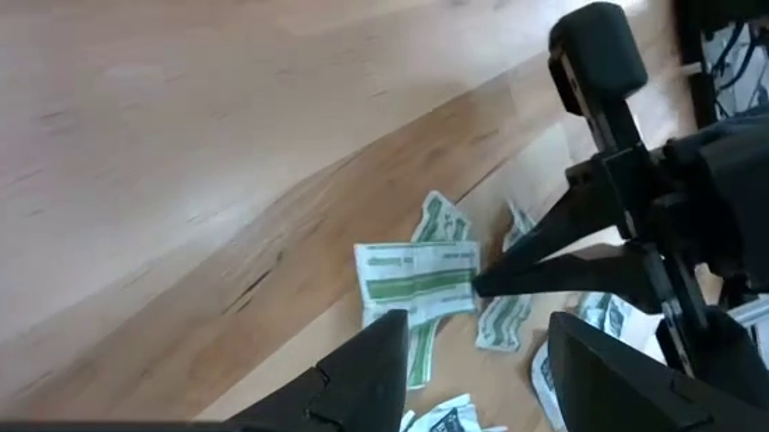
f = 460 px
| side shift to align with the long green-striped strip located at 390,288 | Left by 2.8 centimeters. |
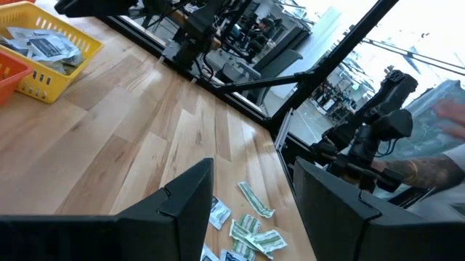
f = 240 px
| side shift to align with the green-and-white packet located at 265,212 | Right by 4.8 centimeters. |
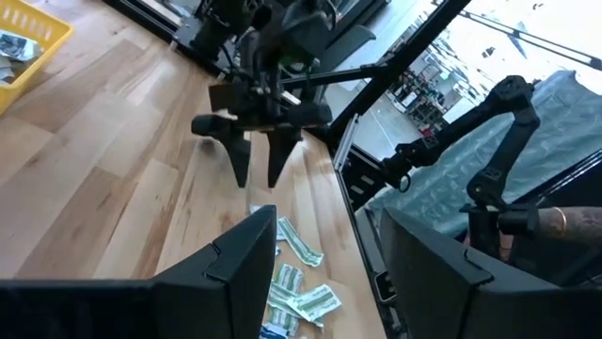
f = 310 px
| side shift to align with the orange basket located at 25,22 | Left by 30.6 centimeters. |
